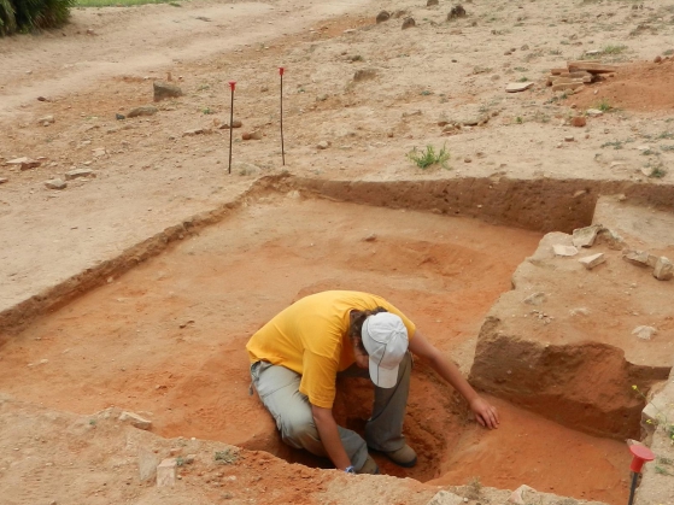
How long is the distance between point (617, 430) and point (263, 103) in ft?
21.9

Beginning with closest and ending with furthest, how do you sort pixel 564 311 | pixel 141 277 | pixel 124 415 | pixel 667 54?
pixel 124 415
pixel 564 311
pixel 141 277
pixel 667 54

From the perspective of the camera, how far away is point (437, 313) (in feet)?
17.7

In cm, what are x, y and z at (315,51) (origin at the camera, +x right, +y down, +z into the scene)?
(-31, -301, 1260)

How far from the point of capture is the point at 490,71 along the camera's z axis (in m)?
10.1

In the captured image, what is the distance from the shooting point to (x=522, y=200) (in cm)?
664

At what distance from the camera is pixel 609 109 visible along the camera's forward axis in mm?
8102

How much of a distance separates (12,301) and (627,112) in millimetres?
5836

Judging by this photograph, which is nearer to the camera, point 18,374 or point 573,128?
point 18,374

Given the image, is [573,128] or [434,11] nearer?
[573,128]

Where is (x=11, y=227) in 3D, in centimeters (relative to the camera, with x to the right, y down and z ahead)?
(-245, -18, 642)

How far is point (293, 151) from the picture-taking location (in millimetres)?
7982

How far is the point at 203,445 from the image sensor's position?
358cm

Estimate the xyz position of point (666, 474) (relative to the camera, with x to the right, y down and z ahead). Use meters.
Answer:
(1.26, 0.85, 3.06)

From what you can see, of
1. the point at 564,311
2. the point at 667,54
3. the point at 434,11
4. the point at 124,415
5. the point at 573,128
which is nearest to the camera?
the point at 124,415

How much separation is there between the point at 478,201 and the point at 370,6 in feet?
38.1

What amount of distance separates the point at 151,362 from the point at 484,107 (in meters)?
5.10

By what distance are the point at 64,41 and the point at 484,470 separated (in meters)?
11.4

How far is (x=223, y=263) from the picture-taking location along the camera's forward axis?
6101mm

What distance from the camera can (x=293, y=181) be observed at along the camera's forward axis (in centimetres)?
730

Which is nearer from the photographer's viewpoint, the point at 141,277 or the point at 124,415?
the point at 124,415

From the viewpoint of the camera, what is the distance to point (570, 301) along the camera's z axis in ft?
15.5

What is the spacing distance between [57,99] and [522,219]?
6329 mm
